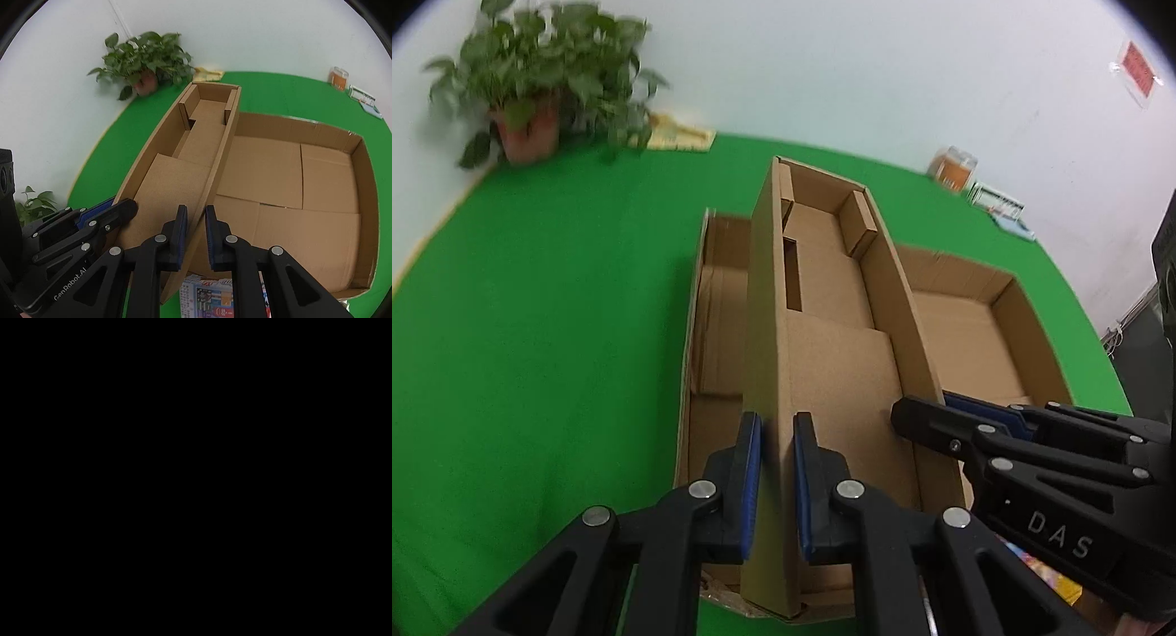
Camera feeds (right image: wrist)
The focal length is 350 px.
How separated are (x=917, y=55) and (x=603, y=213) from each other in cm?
67.2

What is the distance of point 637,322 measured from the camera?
0.31m

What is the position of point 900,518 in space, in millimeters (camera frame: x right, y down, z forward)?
(26, 44, 65)

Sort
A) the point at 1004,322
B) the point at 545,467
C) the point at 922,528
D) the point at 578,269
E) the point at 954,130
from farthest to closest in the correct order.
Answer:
the point at 954,130 → the point at 1004,322 → the point at 578,269 → the point at 545,467 → the point at 922,528

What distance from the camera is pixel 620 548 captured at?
5.9 centimetres

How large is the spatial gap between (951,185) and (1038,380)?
0.55 meters

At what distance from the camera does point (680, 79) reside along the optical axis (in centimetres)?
54.1

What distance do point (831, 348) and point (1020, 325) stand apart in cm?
35.4

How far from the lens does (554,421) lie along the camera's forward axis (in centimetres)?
22.2

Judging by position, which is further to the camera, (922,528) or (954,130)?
(954,130)

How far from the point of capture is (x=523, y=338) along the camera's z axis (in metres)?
0.26

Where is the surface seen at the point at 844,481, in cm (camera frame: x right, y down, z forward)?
(1.6, 4.2, 8.1)

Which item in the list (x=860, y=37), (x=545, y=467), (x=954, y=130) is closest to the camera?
(x=545, y=467)

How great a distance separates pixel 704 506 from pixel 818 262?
19.2 cm

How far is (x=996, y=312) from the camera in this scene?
0.42 m

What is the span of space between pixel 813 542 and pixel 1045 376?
417 millimetres

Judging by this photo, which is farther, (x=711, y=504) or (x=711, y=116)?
(x=711, y=116)

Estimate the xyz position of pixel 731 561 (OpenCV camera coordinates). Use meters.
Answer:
(-0.012, 0.055, 0.064)

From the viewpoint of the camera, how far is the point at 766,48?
516mm

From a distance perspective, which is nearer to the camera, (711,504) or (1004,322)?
(711,504)

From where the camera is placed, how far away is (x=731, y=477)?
3.30 inches

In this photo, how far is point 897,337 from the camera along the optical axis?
0.642ft

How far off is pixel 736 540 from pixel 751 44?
72.2 cm
